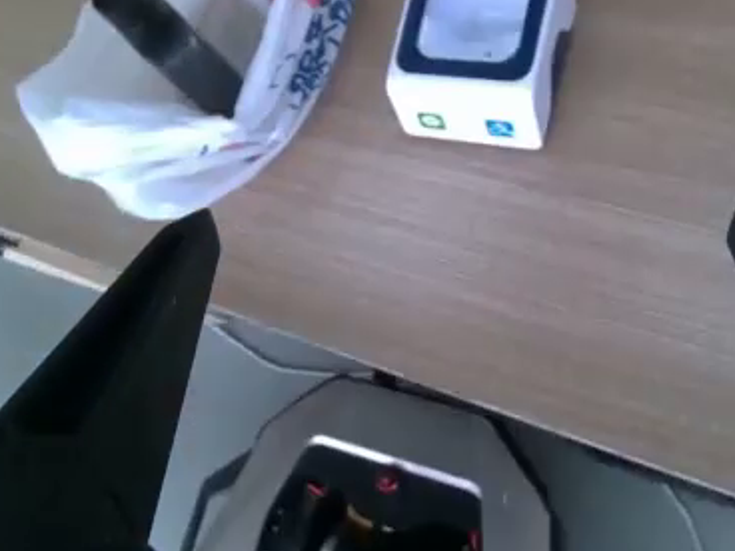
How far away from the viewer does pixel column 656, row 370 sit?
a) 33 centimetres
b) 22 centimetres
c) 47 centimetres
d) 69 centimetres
a)

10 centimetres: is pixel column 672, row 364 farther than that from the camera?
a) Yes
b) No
a)

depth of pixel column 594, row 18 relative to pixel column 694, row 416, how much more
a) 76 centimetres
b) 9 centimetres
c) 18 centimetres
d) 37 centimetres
b)

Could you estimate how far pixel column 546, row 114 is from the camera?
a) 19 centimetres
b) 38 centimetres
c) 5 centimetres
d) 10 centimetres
b)

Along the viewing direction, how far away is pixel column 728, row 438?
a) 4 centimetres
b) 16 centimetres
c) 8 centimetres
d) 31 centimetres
d)

